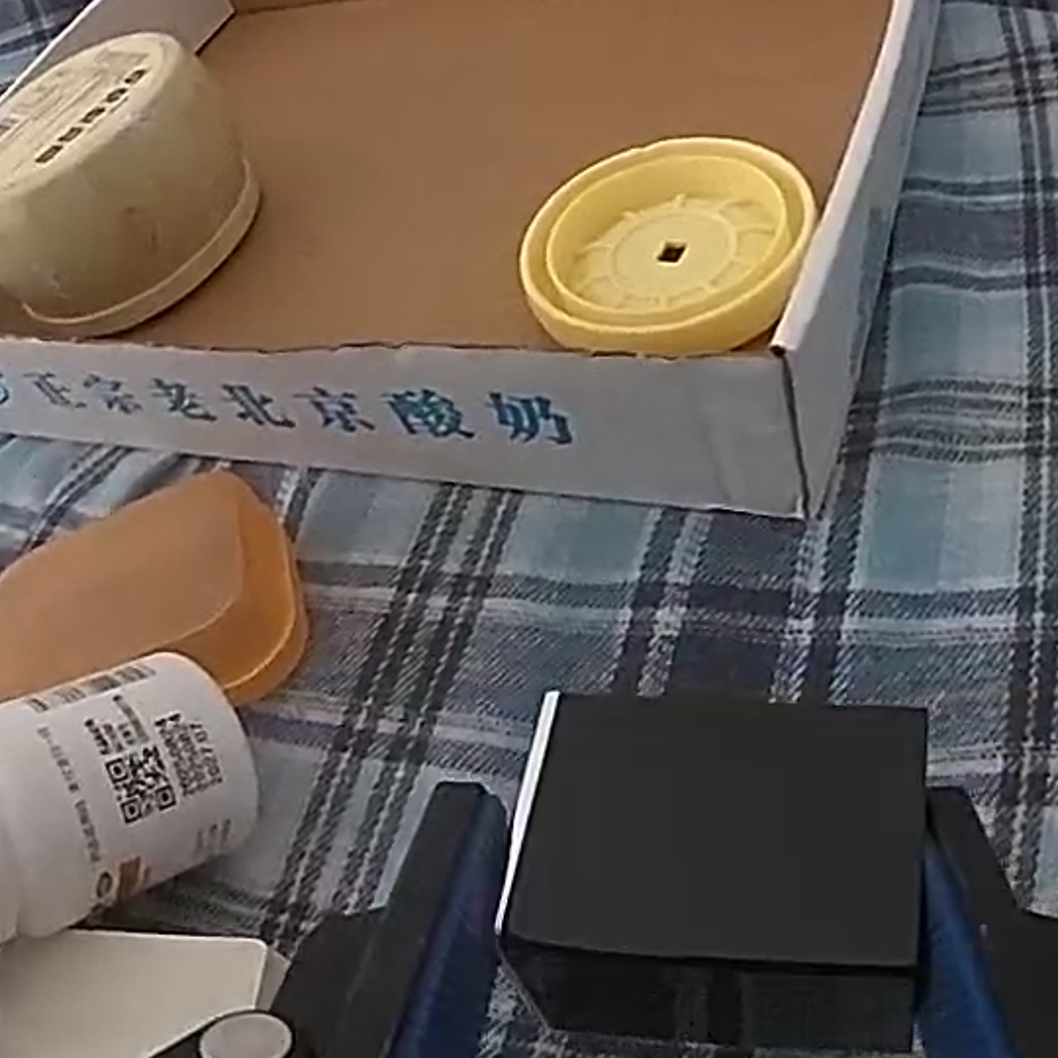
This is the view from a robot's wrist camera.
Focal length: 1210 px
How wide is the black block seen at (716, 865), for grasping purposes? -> Around 3.8 centimetres, I'd say.
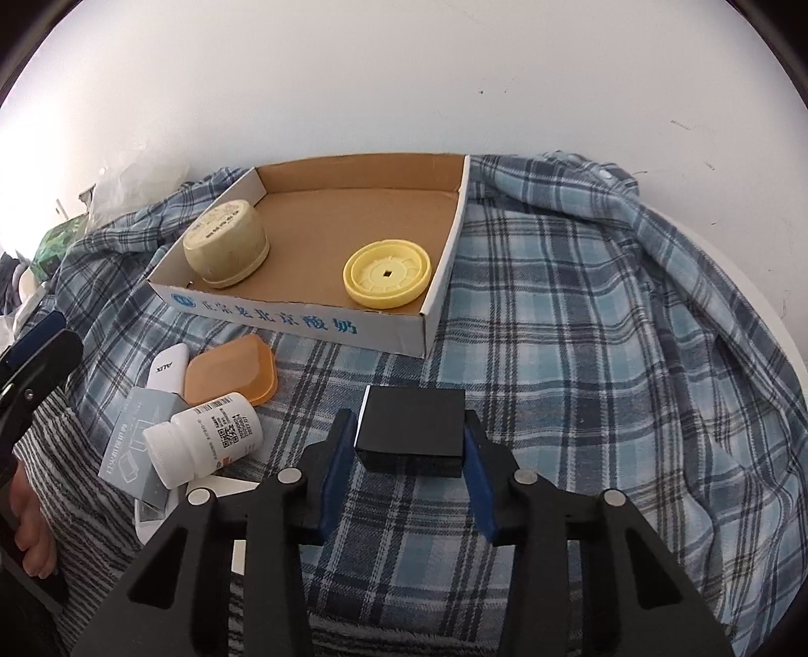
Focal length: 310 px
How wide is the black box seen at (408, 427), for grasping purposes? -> Around 3.8 centimetres, I'd say.
